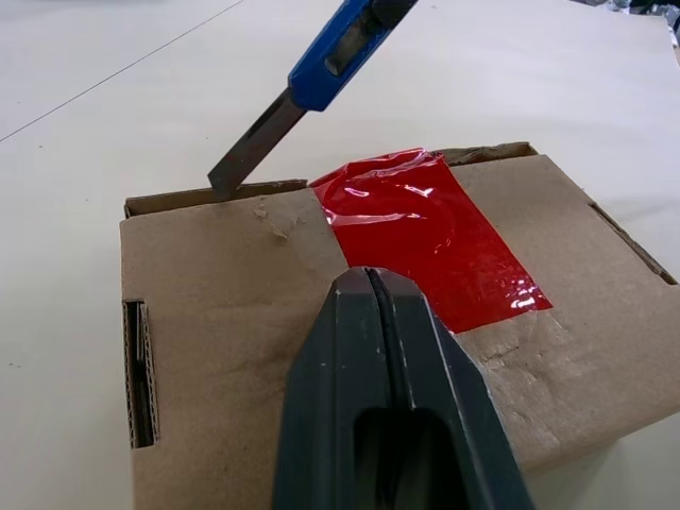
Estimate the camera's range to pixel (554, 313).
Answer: 10.8 centimeters.
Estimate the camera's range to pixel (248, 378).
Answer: 8.7 centimeters.
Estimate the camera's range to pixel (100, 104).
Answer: 26.4 centimeters.
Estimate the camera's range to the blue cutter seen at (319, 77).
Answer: 11.2 centimeters.
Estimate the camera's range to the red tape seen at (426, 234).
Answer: 11.9 centimeters.
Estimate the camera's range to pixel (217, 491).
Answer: 7.2 centimeters.
